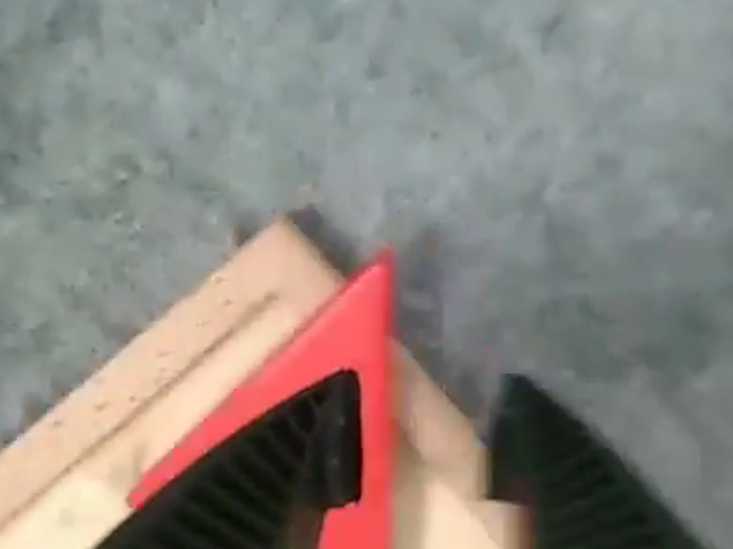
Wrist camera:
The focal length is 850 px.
Q1. Find the depth of pixel (468,342). Give it in centimeters. Leave out the unit.
A1. 17.0

Q2. Depth estimate for pixel (490,404), please. Give it in centimeters. Leave out the unit.
A2. 17.2

Q3. Depth of pixel (156,527) from the viewer, in centimeters? Leave out the unit.
A3. 9.4

